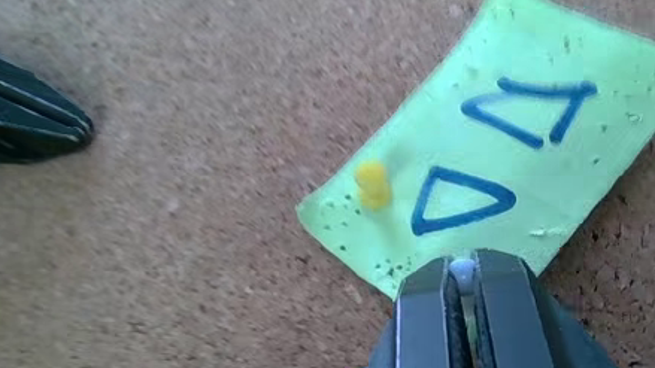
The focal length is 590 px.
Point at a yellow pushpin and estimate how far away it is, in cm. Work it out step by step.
Position in the image: (373, 182)
Endpoints: (366, 161), (379, 208)
Span in the image = √((379 − 366)² + (208 − 161)²) = 49 px
True span ≈ 1.2 cm
Distance = focal length × true span / span in the image = 590 × 1.2 / 49 = 14.4 cm
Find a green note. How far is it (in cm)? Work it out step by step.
Position in the image: (499, 158)
Endpoints: (376, 287), (608, 26)
Span in the image = √((608 − 376)² + (287 − 26)²) = 349 px
True span ≈ 8.3 cm
Distance = focal length × true span / span in the image = 590 × 8.3 / 349 = 14.0 cm
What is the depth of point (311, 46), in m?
0.16
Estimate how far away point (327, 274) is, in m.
0.13
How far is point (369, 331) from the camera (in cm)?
12.4
